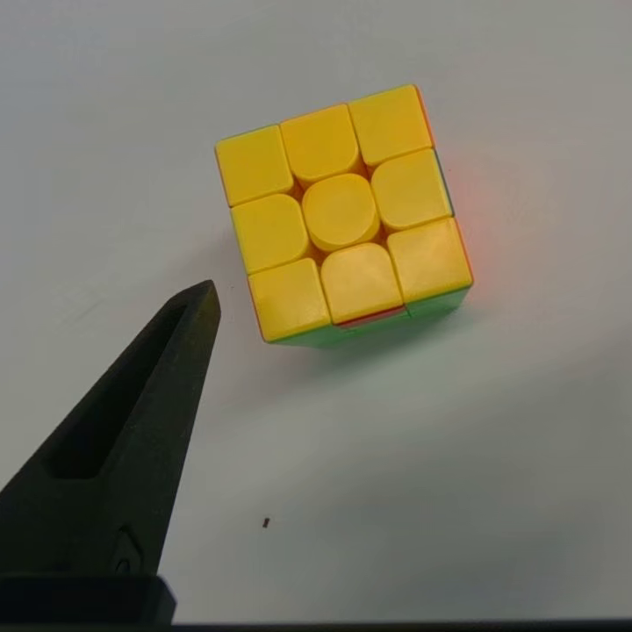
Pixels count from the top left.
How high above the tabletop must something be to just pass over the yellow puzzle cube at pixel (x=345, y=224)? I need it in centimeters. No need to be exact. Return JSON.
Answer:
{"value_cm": 6}
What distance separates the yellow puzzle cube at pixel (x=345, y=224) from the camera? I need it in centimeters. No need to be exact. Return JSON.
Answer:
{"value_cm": 14}
